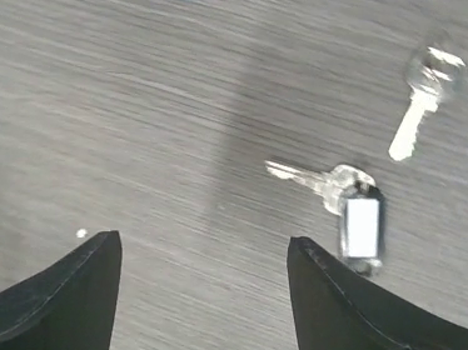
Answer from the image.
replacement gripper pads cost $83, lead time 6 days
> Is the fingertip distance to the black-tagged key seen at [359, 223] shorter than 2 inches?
no
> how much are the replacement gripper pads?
The replacement gripper pads cost $83.
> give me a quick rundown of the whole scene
Two silver keys lie on a grey wood-grain surface, on the right side of the view. One has a black tag with a pale face attached, and the other has no tag. Two dark gripper fingers reach in from the bottom corners.
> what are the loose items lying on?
A grey wood-grain surface
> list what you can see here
Two silver keys, a black tag with a pale face, a grey wood-grain surface and two dark gripper fingers.
